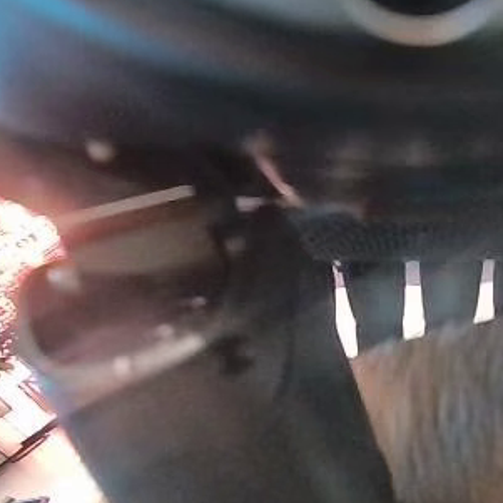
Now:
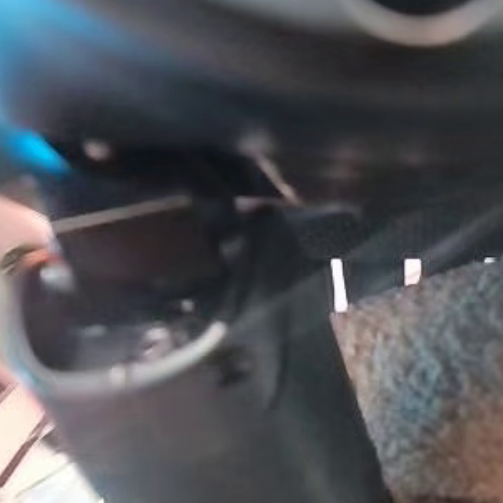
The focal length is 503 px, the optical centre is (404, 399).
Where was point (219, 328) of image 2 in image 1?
moved
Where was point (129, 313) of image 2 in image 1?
moved
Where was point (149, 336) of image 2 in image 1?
moved
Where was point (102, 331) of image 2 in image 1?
moved
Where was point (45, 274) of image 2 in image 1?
on the gripper
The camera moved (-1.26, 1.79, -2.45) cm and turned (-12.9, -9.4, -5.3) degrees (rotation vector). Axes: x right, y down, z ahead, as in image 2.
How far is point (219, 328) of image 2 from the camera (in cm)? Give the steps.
Same point in image 1: it moved, so can't triangulate
Depth by eye ~ 5.8 cm
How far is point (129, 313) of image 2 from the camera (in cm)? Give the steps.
Same point in image 1: it moved, so can't triangulate
Depth by eye ~ 6.0 cm
